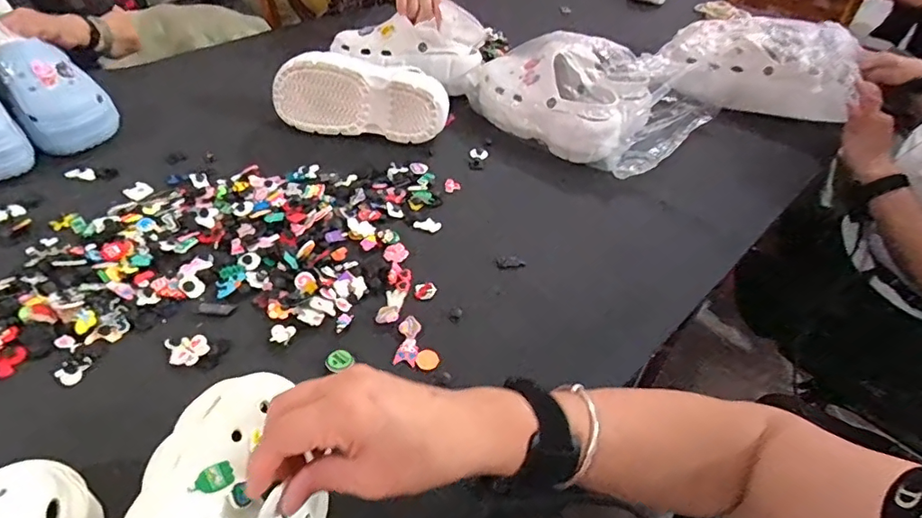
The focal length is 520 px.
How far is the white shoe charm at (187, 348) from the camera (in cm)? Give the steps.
Endpoints: (169, 354), (211, 347)
Actual span ≈ 4.1 cm
Span in the image = sqrt((211 - 169)^2 + (354 - 347)^2) = 43 px
Distance from the camera = focal length * actual span / span in the image = 520 * 4.1 / 43 = 49.6 cm
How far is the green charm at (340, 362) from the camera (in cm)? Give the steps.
Endpoints: (325, 366), (351, 354)
Actual span ≈ 2.9 cm
Span in the image = sqrt((351 - 325)^2 + (366 - 354)^2) = 29 px
Distance from the camera = focal length * actual span / span in the image = 520 * 2.9 / 29 = 52.0 cm
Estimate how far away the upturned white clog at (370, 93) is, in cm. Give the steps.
Endpoints: (271, 86), (449, 110)
Actual span ≈ 27.6 cm
Span in the image = sqrt((449 - 271)^2 + (110 - 86)^2) = 180 px
Distance from the camera = focal length * actual span / span in the image = 520 * 27.6 / 180 = 79.7 cm
